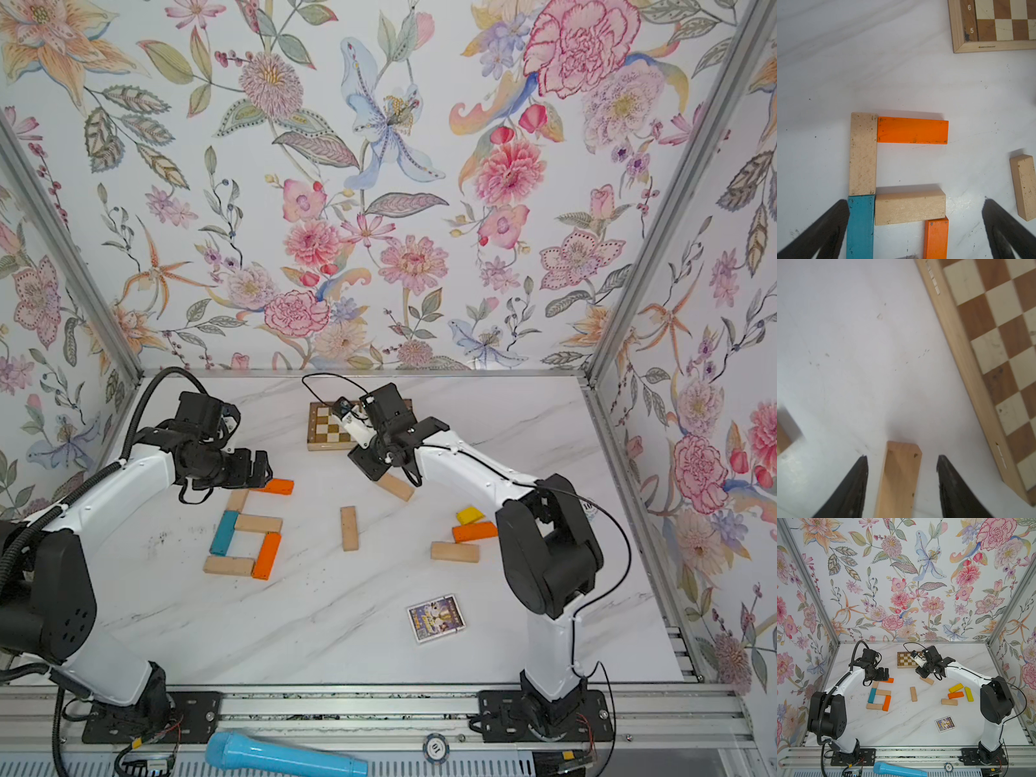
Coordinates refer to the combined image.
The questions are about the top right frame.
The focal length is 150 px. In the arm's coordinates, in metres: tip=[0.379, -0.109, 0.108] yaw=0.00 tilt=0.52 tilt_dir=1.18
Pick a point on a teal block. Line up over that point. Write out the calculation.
Teal block: at (860, 226)
Going straight down, the gripper lands at: (900, 167)
Gap right in the picture: about -0.048 m
Gap up in the picture: about -0.057 m
Picture right, in the arm's axes = (cos(yaw), sin(yaw)) = (cos(0.00), sin(0.00)) = (1.000, 0.000)
Picture up, in the arm's axes = (-sin(yaw), cos(yaw)) = (0.000, 1.000)
Move = gap right * picture right + gap up * picture up = -0.048 * (1.000, 0.000) + (-0.057) * (0.000, 1.000) = (-0.048, -0.057) m
Target = tip + move = (0.379, -0.109) + (-0.048, -0.057) = (0.331, -0.166) m
Length of the move = sqrt((-0.048)^2 + (-0.057)^2) = 0.075 m
Lined up to begin with (within 0.02 m)? 0.075 >= 0.02, so no
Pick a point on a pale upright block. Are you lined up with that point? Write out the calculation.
Pale upright block: at (862, 153)
Going straight down, the gripper lands at: (900, 167)
Gap right in the picture: about -0.045 m
Gap up in the picture: about 0.022 m
Picture right, in the arm's axes = (cos(yaw), sin(yaw)) = (cos(0.00), sin(0.00)) = (1.000, 0.000)
Picture up, in the arm's axes = (-sin(yaw), cos(yaw)) = (0.000, 1.000)
Move = gap right * picture right + gap up * picture up = -0.045 * (1.000, 0.000) + 0.022 * (0.000, 1.000) = (-0.045, 0.022) m
Target = tip + move = (0.379, -0.109) + (-0.045, 0.022) = (0.334, -0.087) m
Length of the move = sqrt((-0.045)^2 + 0.022^2) = 0.050 m
Lined up (within 0.02 m)? 0.050 >= 0.02, so no
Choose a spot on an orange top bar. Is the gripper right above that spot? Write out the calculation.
Orange top bar: at (912, 130)
Going straight down, the gripper lands at: (900, 167)
Gap right in the picture: about 0.013 m
Gap up in the picture: about 0.046 m
Picture right, in the arm's axes = (cos(yaw), sin(yaw)) = (cos(0.00), sin(0.00)) = (1.000, 0.000)
Picture up, in the arm's axes = (-sin(yaw), cos(yaw)) = (0.000, 1.000)
Move = gap right * picture right + gap up * picture up = 0.013 * (1.000, 0.000) + 0.046 * (0.000, 1.000) = (0.013, 0.046) m
Target = tip + move = (0.379, -0.109) + (0.013, 0.046) = (0.392, -0.063) m
Length of the move = sqrt(0.013^2 + 0.046^2) = 0.048 m
Lined up (within 0.02 m)? 0.048 >= 0.02, so no
